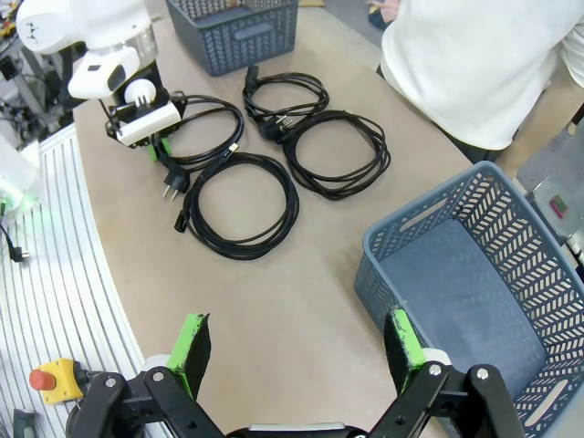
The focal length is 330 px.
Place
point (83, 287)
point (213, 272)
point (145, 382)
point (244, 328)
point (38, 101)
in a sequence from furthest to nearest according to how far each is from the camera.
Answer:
point (38, 101) > point (83, 287) > point (213, 272) > point (244, 328) > point (145, 382)

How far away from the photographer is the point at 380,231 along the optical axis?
1.079 ft

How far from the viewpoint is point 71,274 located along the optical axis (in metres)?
0.567

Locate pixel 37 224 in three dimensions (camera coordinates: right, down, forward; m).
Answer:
(-0.605, -0.004, 0.621)

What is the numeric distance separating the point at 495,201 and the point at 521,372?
0.247 metres

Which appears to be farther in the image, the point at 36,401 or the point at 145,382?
the point at 36,401

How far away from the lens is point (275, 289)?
0.420m

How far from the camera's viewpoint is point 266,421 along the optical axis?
34.3cm

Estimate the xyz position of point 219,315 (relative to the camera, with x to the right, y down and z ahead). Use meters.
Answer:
(-0.092, 0.114, 0.404)

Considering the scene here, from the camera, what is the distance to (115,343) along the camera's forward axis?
50.8 centimetres

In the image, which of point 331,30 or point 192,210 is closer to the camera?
point 192,210

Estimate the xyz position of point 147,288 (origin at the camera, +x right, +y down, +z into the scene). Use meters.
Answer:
(-0.198, 0.086, 0.418)

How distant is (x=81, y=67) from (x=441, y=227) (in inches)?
20.90

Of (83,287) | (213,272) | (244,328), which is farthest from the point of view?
(83,287)

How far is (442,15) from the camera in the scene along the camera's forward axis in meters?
0.422

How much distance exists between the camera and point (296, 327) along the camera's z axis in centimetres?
39.7

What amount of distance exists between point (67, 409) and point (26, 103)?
2010 mm

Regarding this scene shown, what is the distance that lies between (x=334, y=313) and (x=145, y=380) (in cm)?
33.9

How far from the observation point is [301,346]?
387 millimetres

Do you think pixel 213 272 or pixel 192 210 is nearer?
pixel 213 272

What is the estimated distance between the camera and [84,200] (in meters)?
0.645

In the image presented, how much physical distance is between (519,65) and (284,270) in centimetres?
47.9

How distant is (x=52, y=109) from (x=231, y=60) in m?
1.911
